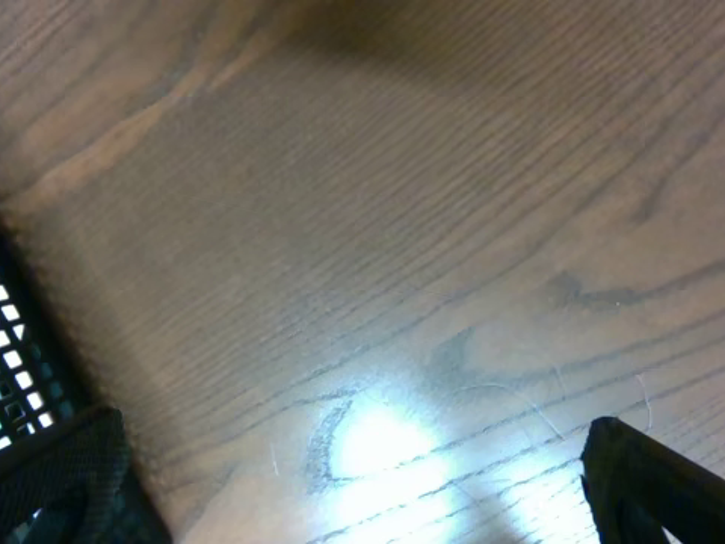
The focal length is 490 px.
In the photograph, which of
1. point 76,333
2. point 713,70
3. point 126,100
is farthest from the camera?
point 76,333

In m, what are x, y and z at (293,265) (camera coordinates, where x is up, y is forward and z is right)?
(0.004, 0.267, -0.037)

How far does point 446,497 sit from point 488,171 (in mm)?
180

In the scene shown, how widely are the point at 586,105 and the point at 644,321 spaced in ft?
0.37

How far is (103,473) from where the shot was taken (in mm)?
90

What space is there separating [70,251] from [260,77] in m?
0.15

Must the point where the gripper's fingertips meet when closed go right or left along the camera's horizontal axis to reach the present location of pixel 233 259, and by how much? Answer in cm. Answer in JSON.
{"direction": "left", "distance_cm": 6.9}

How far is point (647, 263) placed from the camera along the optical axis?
248mm

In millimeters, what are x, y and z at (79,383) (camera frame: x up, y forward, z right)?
(-66, 285, -168)

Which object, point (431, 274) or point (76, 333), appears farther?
point (76, 333)

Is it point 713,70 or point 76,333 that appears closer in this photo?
point 713,70

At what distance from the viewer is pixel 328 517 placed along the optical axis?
28.5 centimetres

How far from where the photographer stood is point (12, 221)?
280 millimetres

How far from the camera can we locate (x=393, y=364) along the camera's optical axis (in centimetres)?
26.8

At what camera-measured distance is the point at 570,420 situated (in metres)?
0.26

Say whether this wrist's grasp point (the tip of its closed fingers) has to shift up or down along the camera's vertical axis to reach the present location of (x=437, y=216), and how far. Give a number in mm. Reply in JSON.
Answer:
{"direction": "up", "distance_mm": 63}

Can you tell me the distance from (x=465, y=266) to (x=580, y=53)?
0.384ft

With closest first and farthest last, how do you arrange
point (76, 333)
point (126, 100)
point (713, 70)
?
1. point (713, 70)
2. point (126, 100)
3. point (76, 333)

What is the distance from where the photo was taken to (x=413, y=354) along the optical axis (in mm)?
267

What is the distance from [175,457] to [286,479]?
0.223 feet

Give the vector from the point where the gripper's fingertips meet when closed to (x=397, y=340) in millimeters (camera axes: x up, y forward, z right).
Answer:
(-3, 171, 22)

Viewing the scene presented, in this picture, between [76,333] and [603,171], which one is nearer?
[603,171]

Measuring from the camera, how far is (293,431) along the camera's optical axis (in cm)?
28.0

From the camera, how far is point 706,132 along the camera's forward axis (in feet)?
0.78

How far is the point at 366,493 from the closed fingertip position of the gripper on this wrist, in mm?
207

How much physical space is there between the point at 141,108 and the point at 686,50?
0.907 feet

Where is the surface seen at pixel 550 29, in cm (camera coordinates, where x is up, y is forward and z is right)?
(11.8, 23.8, 9.1)
